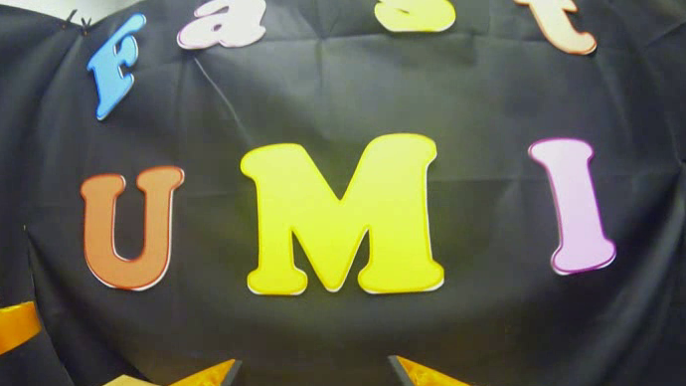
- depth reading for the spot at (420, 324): 504 mm.
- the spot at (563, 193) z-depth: 530 mm.
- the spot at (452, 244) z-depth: 528 mm.
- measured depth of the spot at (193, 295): 539 mm.
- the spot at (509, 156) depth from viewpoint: 560 mm.
